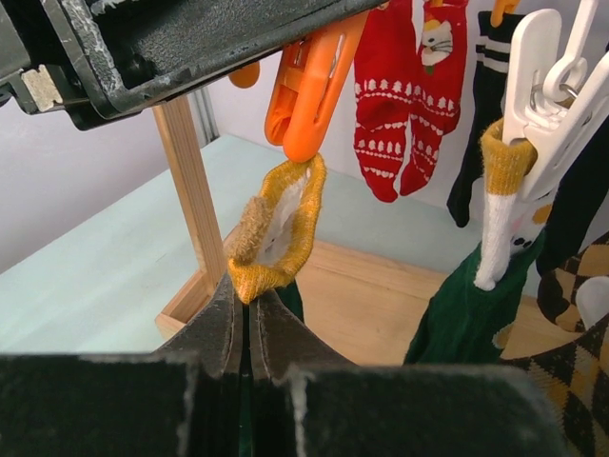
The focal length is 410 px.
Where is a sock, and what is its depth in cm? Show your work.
Location: (442, 51)
Edge pixels: (414, 94), (460, 100)
Span in the image = √((460 − 414)² + (100 − 94)²) = 46 px
Physical span ≈ 5.7 cm
Distance from the camera = focal length × physical span / span in the image = 410 × 5.7 / 46 = 50.8 cm
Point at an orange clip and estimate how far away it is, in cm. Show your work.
Location: (319, 57)
Edge pixels: (283, 148), (329, 25)
Span in the image = √((329 − 283)² + (148 − 25)²) = 131 px
Physical span ≈ 3.8 cm
Distance from the camera = focal length × physical span / span in the image = 410 × 3.8 / 131 = 11.9 cm
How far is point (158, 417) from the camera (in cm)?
3.0
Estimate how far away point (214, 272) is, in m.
0.633
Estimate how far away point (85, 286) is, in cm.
73.9
